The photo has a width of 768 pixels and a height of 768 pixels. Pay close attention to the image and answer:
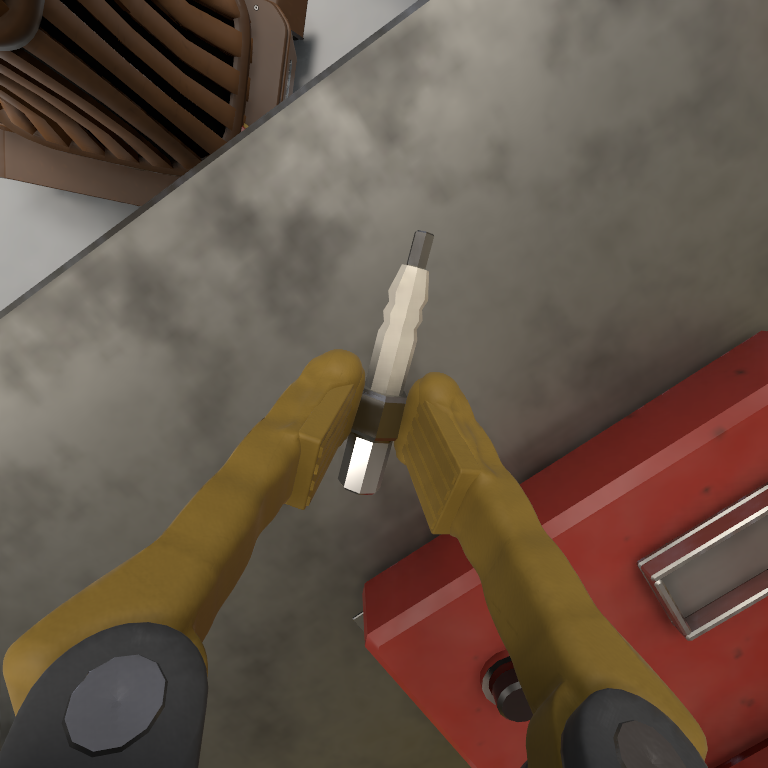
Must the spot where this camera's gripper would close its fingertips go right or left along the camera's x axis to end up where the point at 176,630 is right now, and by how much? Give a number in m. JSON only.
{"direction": "left", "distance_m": 0.024}

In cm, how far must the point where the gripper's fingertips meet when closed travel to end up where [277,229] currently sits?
11.5

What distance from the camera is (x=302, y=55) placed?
0.944 meters

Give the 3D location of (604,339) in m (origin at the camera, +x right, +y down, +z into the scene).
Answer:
(0.116, -0.023, 0.232)

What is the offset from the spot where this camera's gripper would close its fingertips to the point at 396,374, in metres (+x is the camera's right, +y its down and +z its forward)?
(0.005, -0.008, -0.007)

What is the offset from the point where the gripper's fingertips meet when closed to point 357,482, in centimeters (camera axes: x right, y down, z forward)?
(-0.7, 2.4, -0.1)

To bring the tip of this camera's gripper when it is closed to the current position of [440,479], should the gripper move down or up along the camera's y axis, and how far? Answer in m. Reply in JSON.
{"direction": "down", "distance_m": 0.017}

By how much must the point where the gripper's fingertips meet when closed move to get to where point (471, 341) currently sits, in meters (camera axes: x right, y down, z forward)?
(0.046, -0.027, 0.091)

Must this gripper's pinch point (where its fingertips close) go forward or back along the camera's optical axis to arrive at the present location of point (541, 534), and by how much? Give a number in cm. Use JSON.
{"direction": "back", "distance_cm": 4.5}

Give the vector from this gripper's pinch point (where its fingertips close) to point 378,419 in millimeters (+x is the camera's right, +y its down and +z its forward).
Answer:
(0, 5, -9)

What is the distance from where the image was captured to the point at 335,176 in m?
0.202

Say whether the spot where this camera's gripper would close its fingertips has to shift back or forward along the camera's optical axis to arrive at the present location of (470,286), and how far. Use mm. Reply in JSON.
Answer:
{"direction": "forward", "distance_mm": 84}

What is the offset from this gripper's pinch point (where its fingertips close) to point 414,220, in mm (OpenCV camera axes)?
(16, -83, 74)

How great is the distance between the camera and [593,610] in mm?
77

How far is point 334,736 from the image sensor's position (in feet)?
0.930

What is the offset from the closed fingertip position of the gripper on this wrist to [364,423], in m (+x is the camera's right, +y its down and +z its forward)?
(-0.005, 0.006, -0.007)

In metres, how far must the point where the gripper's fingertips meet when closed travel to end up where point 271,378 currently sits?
0.104

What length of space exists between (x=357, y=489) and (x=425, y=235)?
0.077 m
